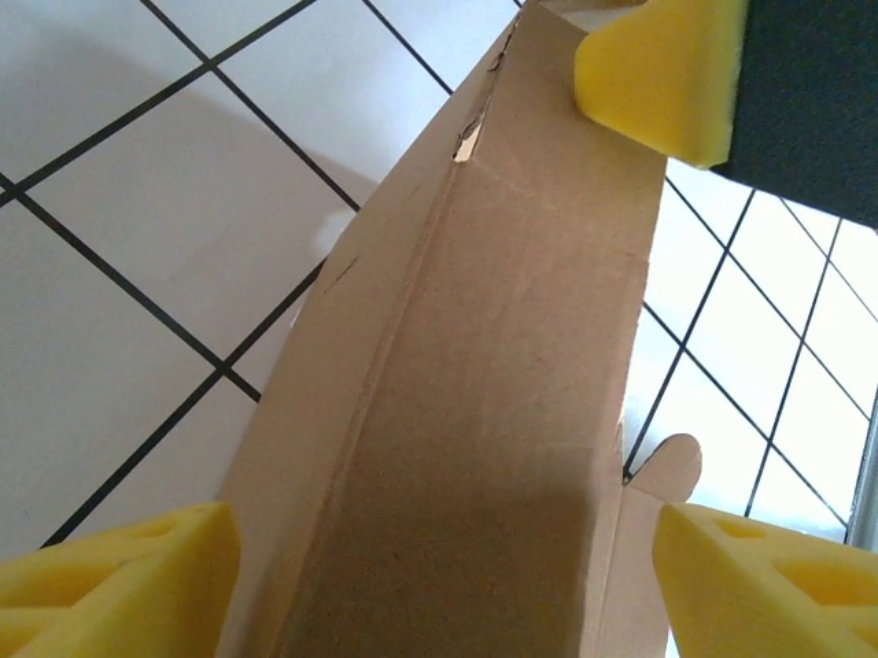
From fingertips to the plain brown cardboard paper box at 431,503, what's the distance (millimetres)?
16 mm
